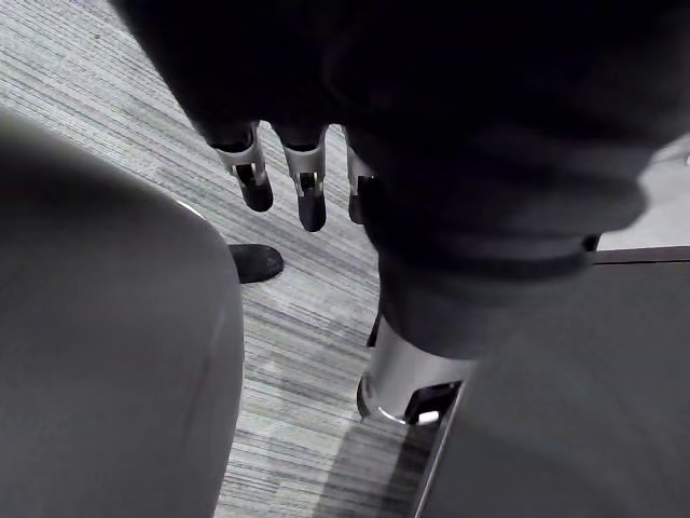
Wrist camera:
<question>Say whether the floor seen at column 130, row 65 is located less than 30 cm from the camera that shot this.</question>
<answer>No.</answer>
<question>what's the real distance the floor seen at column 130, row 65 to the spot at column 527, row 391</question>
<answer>Approximately 73.7 cm.</answer>
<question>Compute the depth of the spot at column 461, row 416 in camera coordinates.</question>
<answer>Approximately 46.1 cm.</answer>
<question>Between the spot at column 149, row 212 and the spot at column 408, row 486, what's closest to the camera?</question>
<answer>The spot at column 149, row 212.</answer>
